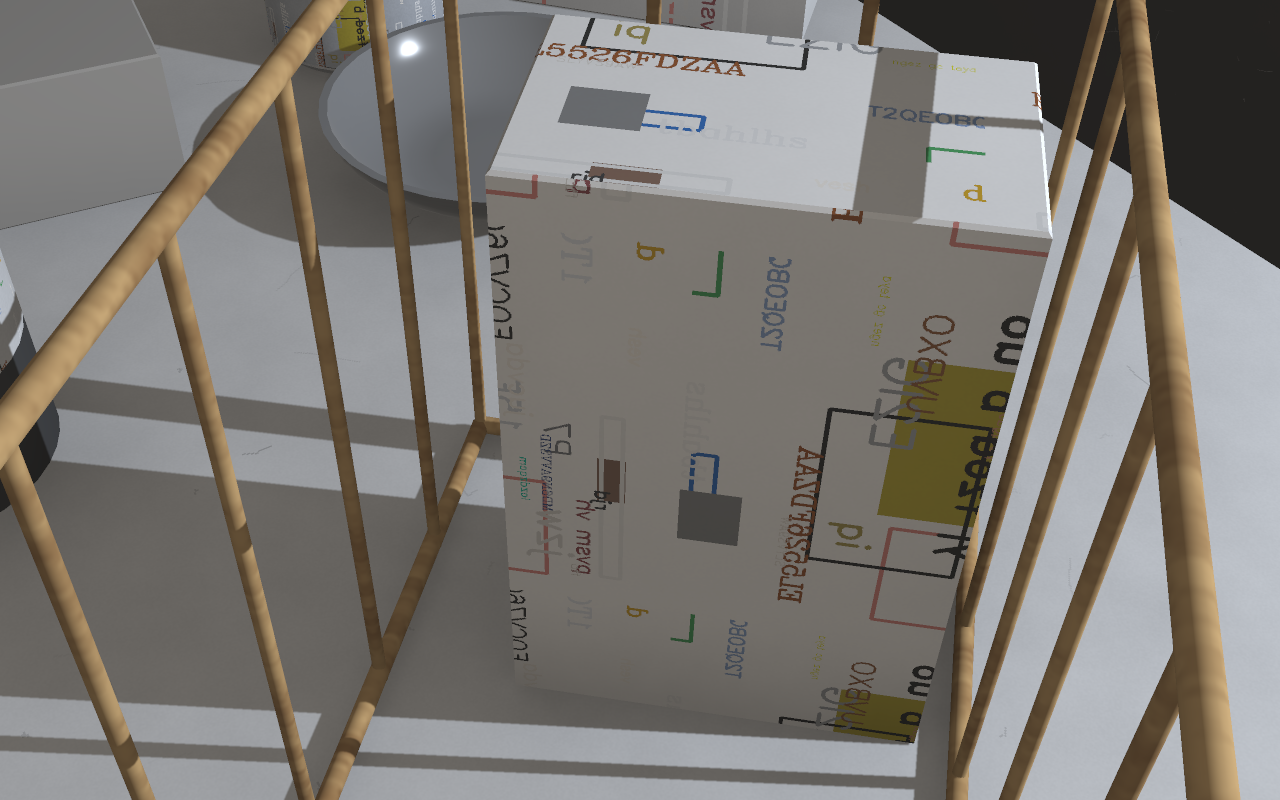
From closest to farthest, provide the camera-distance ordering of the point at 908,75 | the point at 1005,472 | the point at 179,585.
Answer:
the point at 908,75 → the point at 1005,472 → the point at 179,585

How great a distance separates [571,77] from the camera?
27.7cm

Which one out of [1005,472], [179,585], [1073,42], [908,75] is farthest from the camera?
[1073,42]

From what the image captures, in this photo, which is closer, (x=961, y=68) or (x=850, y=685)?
(x=961, y=68)

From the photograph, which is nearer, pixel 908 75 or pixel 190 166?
pixel 190 166

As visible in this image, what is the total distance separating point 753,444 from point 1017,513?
0.482ft

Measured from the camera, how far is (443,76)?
0.550 meters

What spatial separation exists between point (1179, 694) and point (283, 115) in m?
0.171

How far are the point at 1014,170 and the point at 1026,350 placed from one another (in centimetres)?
21.0

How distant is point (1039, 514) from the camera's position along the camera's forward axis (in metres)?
0.274

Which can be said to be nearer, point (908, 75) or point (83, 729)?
point (908, 75)

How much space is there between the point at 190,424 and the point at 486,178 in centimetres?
20.6

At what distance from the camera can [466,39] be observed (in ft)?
1.815

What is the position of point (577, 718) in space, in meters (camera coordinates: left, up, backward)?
(0.015, -0.079, -0.352)

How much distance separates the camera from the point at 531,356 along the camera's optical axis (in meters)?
0.281

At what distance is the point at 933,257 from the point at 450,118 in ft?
1.074

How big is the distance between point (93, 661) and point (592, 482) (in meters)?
0.121

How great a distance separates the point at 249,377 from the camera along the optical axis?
0.440 meters

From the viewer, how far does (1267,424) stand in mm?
435

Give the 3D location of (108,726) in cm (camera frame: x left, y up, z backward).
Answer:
(8.0, -4.9, -21.6)

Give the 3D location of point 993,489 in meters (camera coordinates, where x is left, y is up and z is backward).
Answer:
(-0.102, -0.026, -0.413)

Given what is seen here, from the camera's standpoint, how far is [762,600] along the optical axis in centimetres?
32.1

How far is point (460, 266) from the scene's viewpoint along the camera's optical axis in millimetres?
483
